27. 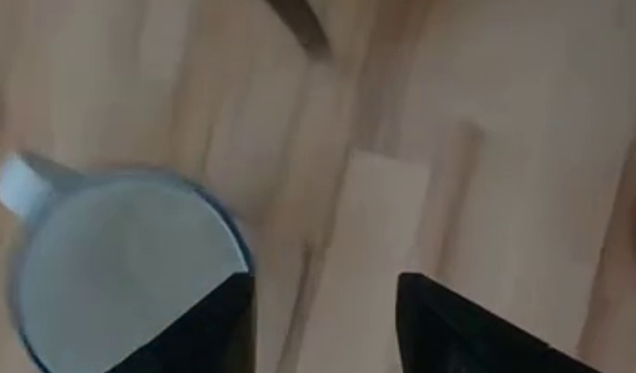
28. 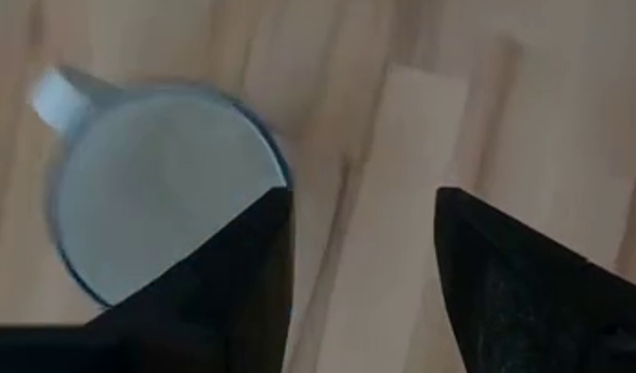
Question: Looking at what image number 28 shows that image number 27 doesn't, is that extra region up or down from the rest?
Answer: down

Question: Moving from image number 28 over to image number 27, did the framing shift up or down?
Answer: up

